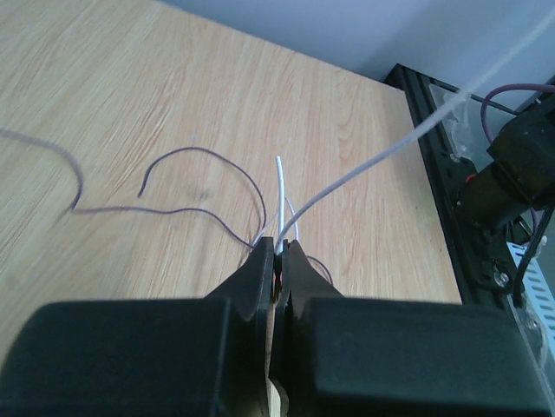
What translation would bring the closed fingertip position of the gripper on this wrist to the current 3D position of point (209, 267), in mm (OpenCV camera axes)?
(-46, 29, 120)

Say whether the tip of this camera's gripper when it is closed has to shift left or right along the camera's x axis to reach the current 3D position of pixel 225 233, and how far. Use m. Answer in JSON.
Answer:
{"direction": "left", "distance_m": 0.036}

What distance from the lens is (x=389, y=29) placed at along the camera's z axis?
1.798 ft

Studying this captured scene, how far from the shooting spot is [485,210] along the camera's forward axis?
0.371 meters

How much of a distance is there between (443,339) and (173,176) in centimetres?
30.1

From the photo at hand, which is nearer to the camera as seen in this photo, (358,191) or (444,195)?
(358,191)

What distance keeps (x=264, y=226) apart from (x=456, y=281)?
0.697ft

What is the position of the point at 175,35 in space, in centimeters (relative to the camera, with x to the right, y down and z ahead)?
(-12.8, -22.1, 43.2)

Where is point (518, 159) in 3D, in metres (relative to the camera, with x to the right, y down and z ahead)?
(0.234, -0.046, 0.320)

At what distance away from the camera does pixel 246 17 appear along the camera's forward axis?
0.546m

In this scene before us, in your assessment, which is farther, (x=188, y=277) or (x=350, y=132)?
(x=350, y=132)

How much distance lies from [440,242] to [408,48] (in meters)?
0.370

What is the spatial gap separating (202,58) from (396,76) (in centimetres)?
34.5

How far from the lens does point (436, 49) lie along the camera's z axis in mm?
568

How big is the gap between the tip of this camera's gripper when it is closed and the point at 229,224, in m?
0.153

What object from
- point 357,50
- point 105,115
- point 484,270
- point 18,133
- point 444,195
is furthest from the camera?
point 357,50

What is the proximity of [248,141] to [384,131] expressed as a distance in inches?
8.07

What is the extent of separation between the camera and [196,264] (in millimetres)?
268

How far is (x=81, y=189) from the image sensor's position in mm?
272

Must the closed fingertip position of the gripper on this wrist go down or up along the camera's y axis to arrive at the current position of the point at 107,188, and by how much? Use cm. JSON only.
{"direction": "up", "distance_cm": 3.4}

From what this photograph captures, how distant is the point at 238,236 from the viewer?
11.60 inches

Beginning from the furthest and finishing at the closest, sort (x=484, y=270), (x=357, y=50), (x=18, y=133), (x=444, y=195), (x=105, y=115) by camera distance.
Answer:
(x=357, y=50) > (x=444, y=195) > (x=484, y=270) > (x=105, y=115) > (x=18, y=133)

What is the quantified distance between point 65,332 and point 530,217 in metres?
0.543

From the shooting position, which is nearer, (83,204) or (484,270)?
(83,204)

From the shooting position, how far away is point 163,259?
261 mm

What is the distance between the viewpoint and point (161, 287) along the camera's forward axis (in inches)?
9.80

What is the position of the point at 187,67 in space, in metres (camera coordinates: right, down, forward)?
(-0.105, -0.168, 0.404)
